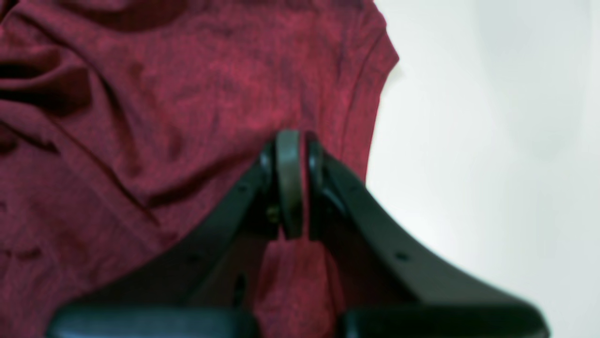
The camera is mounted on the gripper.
Nearer to camera: the surface at (7, 203), or the surface at (475, 212)?
[A] the surface at (475, 212) [B] the surface at (7, 203)
-> [B]
Estimate how far from the lens the surface at (524, 192) is.
[A] 0.086 m [B] 0.162 m
-> [B]
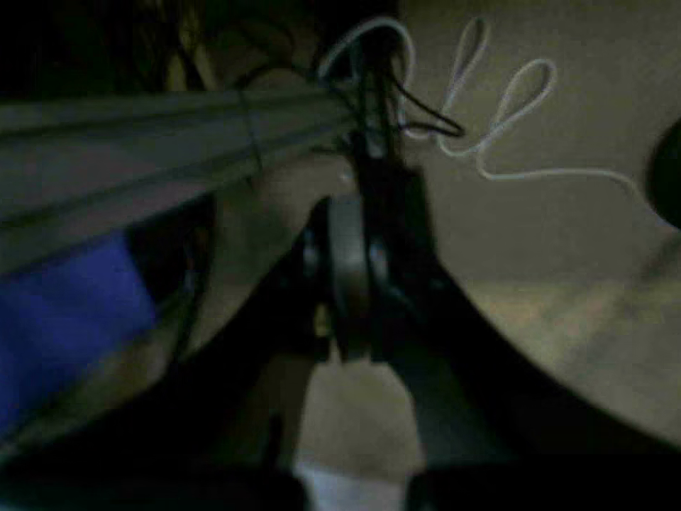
Nearer to camera: the surface at (488, 68), or the surface at (538, 324)?
[A] the surface at (538, 324) [B] the surface at (488, 68)
-> [B]
Estimate how far from the lens the surface at (498, 240) is.
[A] 0.297 m [B] 0.201 m
-> [A]
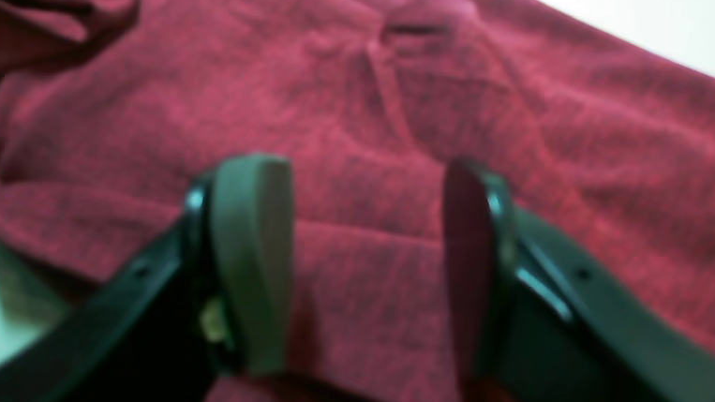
Nearer to camera: the surface at (530, 74), or the surface at (119, 334)?
[A] the surface at (530, 74) [B] the surface at (119, 334)
-> [B]
Estimate how far from the lens the surface at (557, 127) is.
[A] 0.401 m [B] 0.249 m [C] 0.095 m [D] 0.154 m
-> [D]
